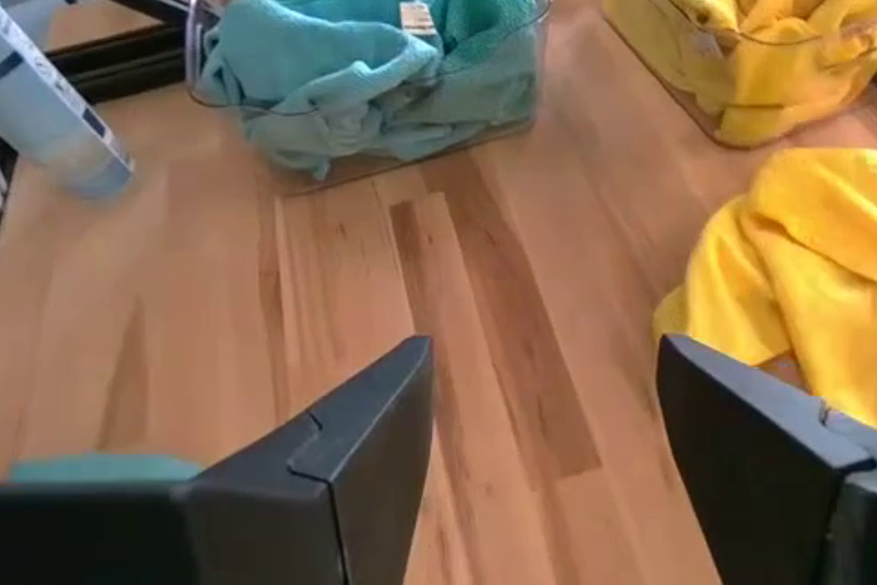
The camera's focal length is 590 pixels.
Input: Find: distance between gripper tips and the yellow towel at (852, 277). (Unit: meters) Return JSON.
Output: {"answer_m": 0.327}
